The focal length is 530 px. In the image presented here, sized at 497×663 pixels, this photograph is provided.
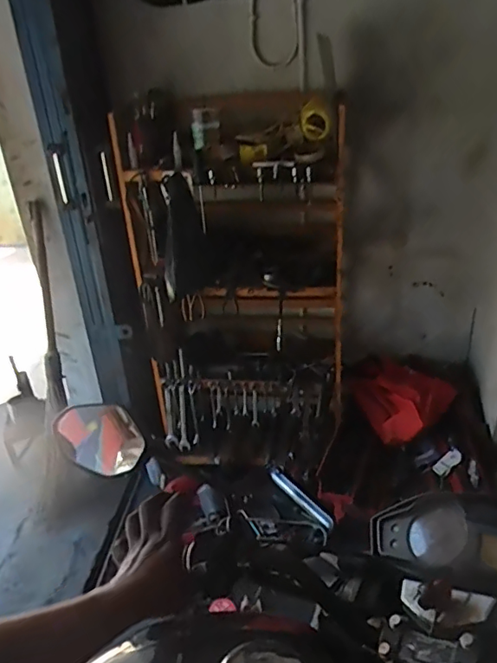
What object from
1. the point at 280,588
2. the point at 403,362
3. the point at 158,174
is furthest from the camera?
the point at 403,362

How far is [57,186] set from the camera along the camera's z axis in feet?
5.375

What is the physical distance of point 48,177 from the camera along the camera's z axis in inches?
65.69

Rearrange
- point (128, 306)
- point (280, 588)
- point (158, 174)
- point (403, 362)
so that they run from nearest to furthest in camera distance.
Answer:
point (280, 588) → point (158, 174) → point (128, 306) → point (403, 362)

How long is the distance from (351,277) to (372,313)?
6.13 inches

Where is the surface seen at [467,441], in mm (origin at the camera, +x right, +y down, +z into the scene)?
(685, 346, 1647)

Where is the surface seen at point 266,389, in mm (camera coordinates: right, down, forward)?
(61, 197, 1801)

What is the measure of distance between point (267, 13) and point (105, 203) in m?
0.726

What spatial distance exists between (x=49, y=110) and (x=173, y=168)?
1.201ft

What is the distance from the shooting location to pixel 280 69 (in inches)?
62.82

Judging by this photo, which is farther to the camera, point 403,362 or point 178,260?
point 403,362

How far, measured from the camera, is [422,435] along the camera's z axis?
170.1 centimetres

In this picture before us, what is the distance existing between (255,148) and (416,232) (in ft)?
2.094

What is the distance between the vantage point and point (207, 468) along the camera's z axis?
1.831 m

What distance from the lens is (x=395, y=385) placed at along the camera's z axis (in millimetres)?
1747

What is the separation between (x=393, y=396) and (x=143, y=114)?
117.8 centimetres

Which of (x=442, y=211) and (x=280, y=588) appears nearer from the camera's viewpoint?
(x=280, y=588)

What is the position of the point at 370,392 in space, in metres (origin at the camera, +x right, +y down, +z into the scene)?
(0.408, 0.205, 1.762)

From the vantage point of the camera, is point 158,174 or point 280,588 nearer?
point 280,588

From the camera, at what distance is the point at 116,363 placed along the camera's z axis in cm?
176.9

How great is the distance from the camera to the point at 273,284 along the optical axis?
5.228 feet

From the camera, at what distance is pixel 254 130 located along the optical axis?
4.972 ft

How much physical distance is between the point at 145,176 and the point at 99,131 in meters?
0.179
